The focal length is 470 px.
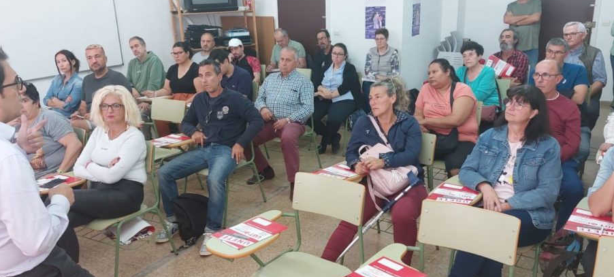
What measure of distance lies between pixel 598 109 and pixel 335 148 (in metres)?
2.50

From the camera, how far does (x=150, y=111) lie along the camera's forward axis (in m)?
5.00

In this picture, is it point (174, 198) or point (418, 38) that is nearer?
point (174, 198)

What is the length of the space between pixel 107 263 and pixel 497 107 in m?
3.33

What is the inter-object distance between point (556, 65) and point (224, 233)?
2.44 meters

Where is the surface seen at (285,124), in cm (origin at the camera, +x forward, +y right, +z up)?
(420, -19, 13)

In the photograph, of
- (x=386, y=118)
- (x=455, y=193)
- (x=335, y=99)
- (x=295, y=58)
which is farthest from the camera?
(x=335, y=99)

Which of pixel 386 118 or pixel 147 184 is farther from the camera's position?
pixel 147 184

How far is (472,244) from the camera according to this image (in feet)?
6.59

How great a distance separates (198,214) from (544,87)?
2496mm

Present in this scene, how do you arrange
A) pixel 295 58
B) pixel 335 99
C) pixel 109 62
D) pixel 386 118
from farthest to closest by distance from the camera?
pixel 109 62, pixel 335 99, pixel 295 58, pixel 386 118

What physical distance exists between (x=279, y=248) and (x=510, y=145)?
1575 mm

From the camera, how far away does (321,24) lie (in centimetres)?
688

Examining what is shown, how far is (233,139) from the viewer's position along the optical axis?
142 inches

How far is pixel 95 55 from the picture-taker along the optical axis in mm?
4287

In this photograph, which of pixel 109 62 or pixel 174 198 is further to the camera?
pixel 109 62

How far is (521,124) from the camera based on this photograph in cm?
258

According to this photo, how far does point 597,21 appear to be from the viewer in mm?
6260

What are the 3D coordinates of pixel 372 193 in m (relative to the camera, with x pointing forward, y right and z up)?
(2.83, 0.39, -0.33)

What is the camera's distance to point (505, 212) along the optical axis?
2432 mm

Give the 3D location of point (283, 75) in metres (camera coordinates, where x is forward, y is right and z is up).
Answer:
(4.43, -0.22, 0.60)

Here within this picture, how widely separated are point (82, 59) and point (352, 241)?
16.1 feet

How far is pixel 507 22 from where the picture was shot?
249 inches
